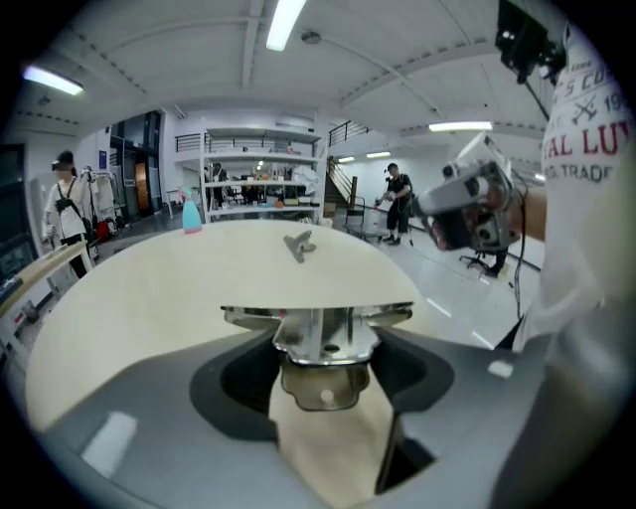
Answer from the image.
<question>Is the separation between the small clip at pixel [298, 243] and the camera under 0.9 m?</question>
<answer>yes</answer>
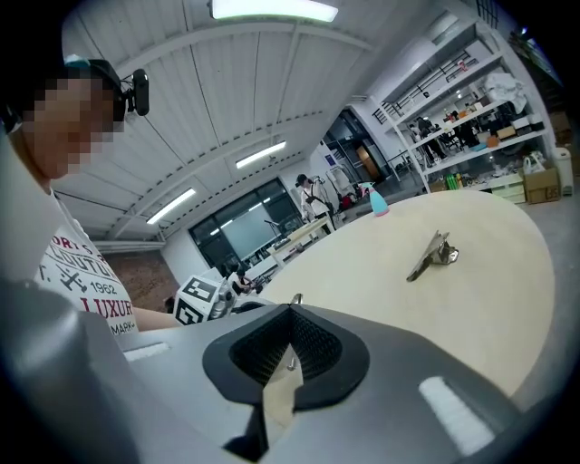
<question>Is the separation between pixel [325, 177] and the camera under 8 m?</question>
<answer>yes</answer>
